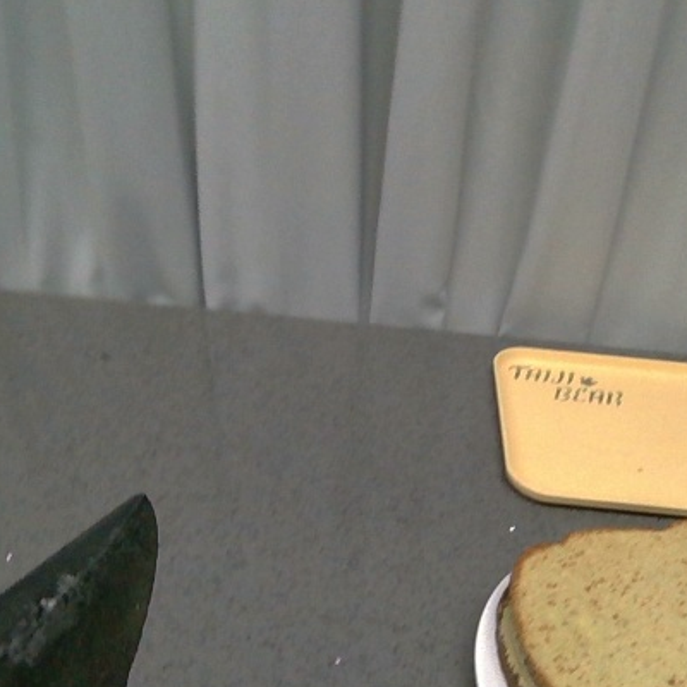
Which way must the sandwich at (634, 670) move, left or right in the image, to line up with the gripper?
(A) right (B) left
Answer: (B)
Which way in the image should the gripper move, vertically, to back off from the sandwich at (634, 670)? Pick up or down.
(A) down (B) up
Answer: (B)
